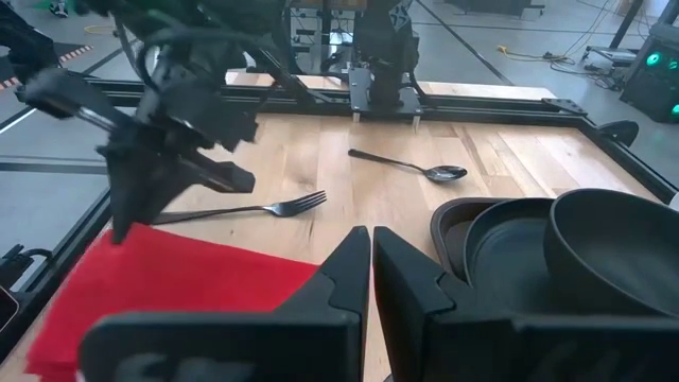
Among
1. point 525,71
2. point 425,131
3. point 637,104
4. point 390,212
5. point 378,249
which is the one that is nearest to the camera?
point 378,249

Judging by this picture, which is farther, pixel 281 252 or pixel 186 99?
pixel 281 252

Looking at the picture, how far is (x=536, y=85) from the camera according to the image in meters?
2.94

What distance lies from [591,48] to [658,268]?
13.621 ft

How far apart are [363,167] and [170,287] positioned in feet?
0.98

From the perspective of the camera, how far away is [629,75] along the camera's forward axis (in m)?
2.80

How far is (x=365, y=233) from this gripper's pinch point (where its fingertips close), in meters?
0.01

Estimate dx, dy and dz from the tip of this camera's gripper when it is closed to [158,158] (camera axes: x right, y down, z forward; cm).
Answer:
(-15.5, -4.3, 16.4)

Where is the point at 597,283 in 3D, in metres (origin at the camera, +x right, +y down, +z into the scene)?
(0.191, 0.070, 0.250)

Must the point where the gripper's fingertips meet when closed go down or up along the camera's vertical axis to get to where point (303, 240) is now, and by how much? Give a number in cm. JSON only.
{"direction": "down", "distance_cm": 3.7}

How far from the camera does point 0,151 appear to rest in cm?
183.8

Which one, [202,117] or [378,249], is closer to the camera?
[378,249]

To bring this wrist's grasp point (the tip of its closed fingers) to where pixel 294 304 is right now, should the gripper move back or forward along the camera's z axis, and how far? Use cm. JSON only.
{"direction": "back", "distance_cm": 4.8}

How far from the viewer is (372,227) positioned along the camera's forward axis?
15.57 inches

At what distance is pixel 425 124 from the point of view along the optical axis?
0.60 meters

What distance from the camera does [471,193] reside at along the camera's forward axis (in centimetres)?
45.5

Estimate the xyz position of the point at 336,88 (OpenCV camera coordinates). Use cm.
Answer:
(-0.4, -19.8, 67.5)

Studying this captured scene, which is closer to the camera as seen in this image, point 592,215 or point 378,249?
point 378,249

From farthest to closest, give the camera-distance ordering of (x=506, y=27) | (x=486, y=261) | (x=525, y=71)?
(x=506, y=27) → (x=525, y=71) → (x=486, y=261)

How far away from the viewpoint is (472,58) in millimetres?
3443

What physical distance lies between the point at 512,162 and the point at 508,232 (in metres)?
0.19

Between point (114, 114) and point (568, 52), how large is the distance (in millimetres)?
4504

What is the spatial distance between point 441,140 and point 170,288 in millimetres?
447

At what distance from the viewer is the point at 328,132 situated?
562 millimetres

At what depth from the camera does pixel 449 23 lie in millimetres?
4314

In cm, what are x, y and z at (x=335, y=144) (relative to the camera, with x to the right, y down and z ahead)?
(-0.5, -6.9, 53.4)

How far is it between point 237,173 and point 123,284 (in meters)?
0.13
